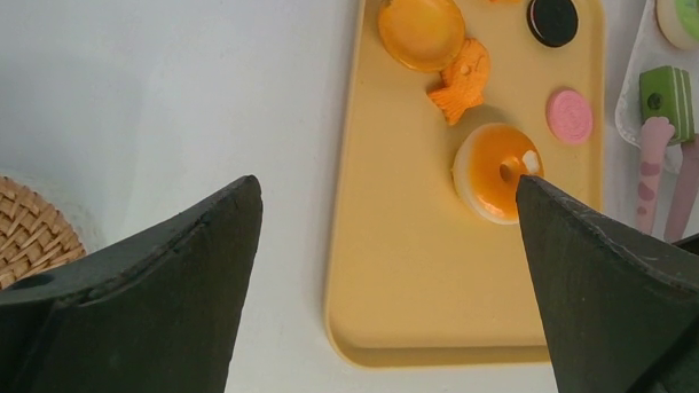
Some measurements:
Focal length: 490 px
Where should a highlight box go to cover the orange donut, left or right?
right

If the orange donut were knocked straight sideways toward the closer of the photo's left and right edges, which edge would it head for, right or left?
right

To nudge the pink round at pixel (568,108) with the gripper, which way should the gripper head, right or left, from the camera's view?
right

